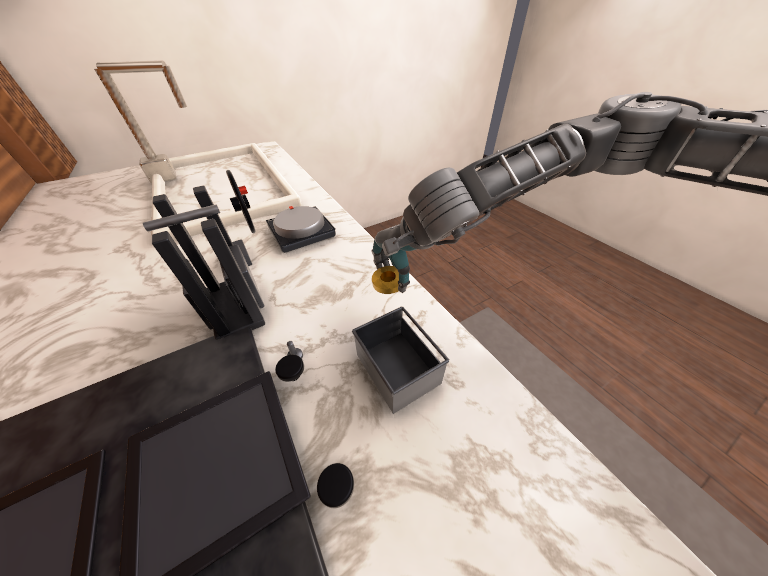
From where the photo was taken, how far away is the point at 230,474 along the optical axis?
39.4 cm

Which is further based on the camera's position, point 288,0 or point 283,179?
point 288,0

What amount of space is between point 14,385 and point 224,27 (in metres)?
1.688

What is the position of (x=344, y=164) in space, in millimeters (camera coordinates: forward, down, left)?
(2092, -933, 298)

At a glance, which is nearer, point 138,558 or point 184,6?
point 138,558

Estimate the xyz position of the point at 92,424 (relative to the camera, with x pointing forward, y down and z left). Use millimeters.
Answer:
(453, 223, 476)

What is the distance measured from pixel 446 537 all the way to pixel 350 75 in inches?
86.81

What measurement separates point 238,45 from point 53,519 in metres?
1.903

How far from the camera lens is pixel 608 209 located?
7.197ft

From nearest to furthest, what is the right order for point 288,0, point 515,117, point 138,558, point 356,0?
point 138,558
point 288,0
point 356,0
point 515,117

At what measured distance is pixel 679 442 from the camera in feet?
4.057

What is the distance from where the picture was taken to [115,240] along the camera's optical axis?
34.25 inches

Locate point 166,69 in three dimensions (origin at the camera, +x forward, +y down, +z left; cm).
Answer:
(94.7, -74.7, 74.3)

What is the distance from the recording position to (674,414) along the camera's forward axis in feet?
4.339

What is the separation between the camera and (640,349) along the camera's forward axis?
1579mm

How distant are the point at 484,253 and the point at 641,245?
114.4 cm

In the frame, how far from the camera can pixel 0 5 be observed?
3.401ft

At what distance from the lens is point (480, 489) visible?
395mm

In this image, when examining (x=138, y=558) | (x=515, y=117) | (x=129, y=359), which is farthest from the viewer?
(x=515, y=117)

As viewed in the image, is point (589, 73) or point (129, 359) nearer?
point (129, 359)

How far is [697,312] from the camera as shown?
5.784ft

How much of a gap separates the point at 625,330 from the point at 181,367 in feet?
7.138

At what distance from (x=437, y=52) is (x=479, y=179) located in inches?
87.34
